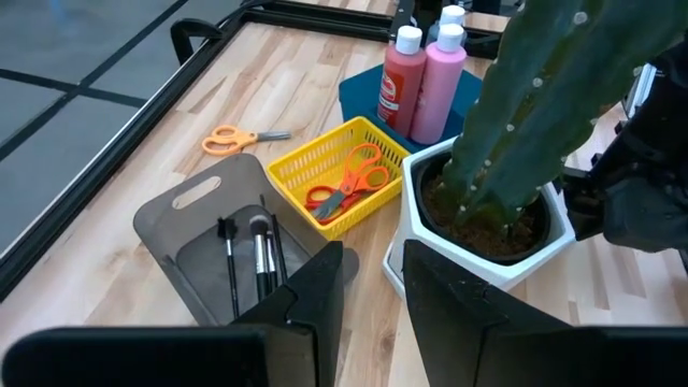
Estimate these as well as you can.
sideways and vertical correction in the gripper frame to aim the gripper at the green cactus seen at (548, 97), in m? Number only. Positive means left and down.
[-0.092, -0.043]
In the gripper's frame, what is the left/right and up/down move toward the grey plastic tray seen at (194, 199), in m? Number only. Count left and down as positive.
[0.184, 0.081]
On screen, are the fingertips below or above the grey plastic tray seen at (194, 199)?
below
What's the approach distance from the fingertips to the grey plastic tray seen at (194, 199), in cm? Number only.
27.2
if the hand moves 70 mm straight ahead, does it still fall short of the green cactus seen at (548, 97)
yes
